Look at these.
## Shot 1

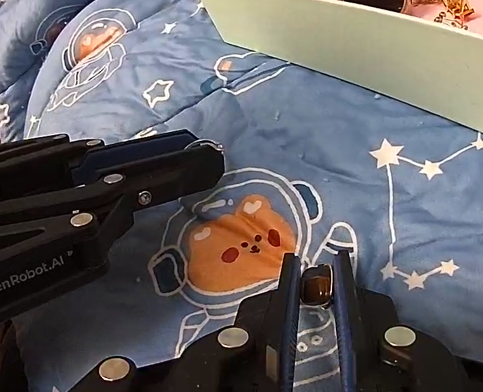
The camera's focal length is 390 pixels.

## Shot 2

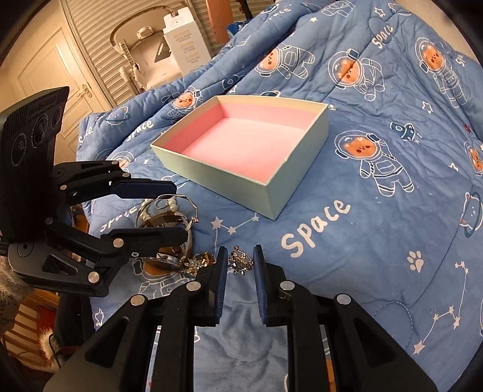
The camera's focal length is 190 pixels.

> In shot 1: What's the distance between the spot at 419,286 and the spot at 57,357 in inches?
6.3 inches.
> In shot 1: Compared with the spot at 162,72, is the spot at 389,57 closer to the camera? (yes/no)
Yes.
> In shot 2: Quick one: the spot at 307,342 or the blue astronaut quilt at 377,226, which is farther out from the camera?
The blue astronaut quilt at 377,226.
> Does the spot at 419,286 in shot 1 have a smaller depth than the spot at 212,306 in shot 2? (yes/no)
No.
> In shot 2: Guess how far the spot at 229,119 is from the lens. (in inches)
12.2 inches.
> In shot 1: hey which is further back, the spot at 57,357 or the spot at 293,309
The spot at 57,357.
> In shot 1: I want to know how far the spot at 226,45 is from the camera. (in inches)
9.3 inches.
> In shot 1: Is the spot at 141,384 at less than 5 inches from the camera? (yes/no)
Yes.
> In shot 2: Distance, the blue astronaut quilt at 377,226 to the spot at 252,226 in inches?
4.7 inches.
